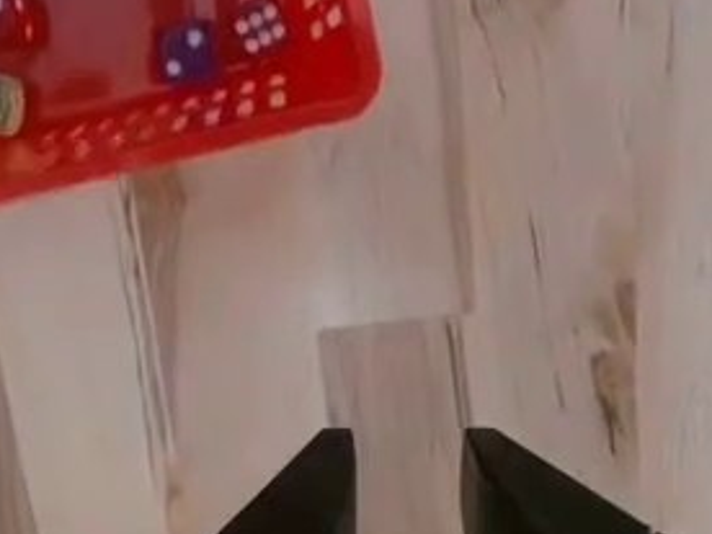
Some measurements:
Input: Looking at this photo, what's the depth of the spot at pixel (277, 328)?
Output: 230 mm.
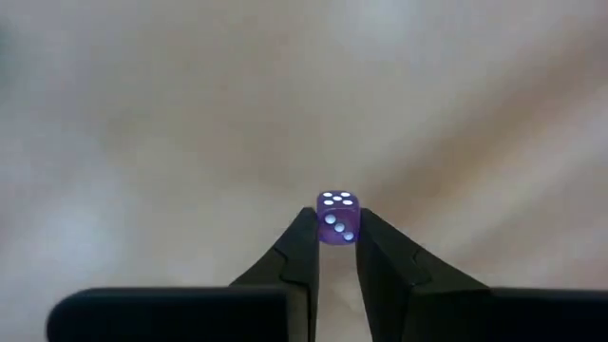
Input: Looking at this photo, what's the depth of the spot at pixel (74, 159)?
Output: 104 mm.
